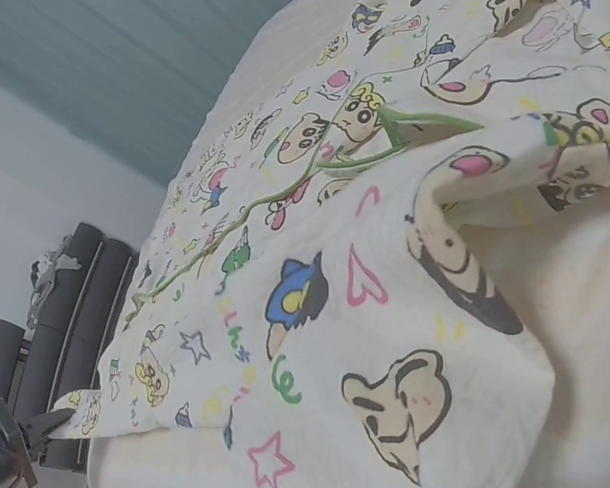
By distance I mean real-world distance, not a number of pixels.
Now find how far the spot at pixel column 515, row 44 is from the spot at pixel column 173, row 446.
approximately 336 mm

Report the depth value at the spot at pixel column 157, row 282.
approximately 442 mm

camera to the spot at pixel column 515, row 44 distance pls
approximately 179 mm

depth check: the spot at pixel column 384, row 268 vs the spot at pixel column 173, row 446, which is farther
the spot at pixel column 173, row 446

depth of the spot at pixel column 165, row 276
approximately 428 mm

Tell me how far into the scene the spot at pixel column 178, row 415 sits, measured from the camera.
approximately 225 mm

